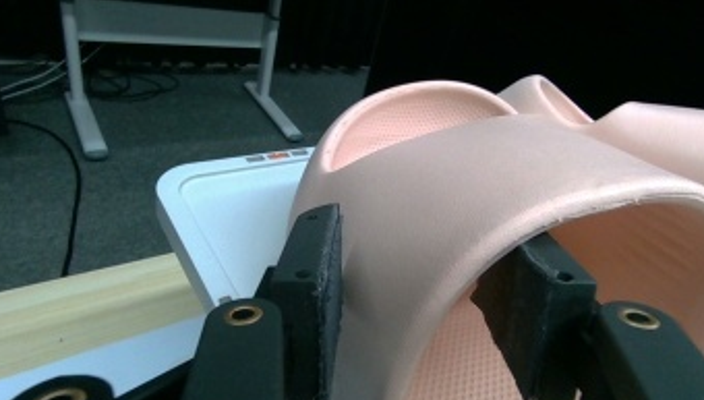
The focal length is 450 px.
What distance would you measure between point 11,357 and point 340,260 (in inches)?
13.18

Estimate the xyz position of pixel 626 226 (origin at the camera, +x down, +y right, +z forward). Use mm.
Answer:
(9, 87, 138)

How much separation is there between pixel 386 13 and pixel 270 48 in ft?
2.352

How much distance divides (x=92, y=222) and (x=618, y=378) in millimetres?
1478

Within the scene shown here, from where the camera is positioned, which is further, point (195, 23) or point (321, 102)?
point (321, 102)

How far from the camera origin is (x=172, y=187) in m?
0.205

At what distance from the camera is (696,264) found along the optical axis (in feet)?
0.364

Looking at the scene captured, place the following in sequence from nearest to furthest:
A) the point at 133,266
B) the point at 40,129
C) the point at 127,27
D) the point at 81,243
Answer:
the point at 133,266
the point at 81,243
the point at 40,129
the point at 127,27

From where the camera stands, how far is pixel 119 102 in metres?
1.833

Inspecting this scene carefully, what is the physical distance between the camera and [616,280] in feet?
0.498

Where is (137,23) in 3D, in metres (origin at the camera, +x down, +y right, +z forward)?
(-0.655, -0.797, 1.722)

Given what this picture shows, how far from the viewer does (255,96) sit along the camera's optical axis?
2121mm

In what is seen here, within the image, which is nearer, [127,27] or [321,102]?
[127,27]

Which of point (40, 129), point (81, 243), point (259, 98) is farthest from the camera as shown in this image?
point (259, 98)

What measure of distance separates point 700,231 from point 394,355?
81mm

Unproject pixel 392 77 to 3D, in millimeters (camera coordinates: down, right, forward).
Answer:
(-433, 145, 1604)

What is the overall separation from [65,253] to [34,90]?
0.894 m

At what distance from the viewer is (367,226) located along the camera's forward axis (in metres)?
0.099

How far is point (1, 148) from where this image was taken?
1.467 metres

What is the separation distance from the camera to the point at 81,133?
1559 mm

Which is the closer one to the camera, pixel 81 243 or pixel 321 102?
pixel 81 243

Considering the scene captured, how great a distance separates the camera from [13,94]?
66.06 inches

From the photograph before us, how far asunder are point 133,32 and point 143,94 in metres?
0.273
